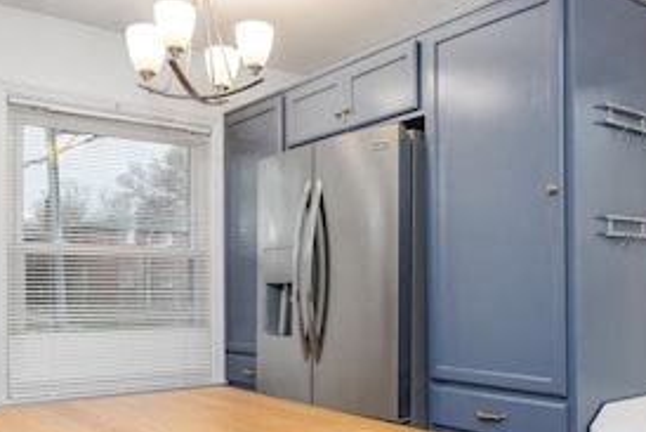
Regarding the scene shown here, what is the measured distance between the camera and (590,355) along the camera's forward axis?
2.14m

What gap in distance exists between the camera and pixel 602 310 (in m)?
2.20

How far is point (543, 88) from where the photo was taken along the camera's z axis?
2286 millimetres

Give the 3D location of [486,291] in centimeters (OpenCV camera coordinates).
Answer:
(58, 27, 241)

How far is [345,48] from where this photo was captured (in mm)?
3989

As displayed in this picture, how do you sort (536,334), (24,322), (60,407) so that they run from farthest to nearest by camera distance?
(24,322) > (536,334) > (60,407)

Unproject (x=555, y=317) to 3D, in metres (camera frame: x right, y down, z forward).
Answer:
(0.74, 0.33, 2.18)

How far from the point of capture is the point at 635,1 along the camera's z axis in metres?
2.47

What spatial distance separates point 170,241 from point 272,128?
84 cm

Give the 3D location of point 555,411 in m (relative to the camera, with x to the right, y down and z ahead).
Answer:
(0.75, 0.63, 2.15)

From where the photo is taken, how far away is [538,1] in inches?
91.5

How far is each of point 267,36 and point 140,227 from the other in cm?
169

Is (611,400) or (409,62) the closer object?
(611,400)

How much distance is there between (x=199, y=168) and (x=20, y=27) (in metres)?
1.10

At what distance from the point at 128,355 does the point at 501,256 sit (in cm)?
213

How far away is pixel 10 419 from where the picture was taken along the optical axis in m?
1.71

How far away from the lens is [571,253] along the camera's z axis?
216 centimetres

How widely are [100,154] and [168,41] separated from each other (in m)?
1.63

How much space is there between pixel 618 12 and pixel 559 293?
0.98 meters

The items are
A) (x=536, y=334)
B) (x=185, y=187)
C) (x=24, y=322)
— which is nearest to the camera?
(x=536, y=334)

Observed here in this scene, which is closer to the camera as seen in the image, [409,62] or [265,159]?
[409,62]

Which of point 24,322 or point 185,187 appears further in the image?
point 185,187

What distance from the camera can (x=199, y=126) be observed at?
397 centimetres
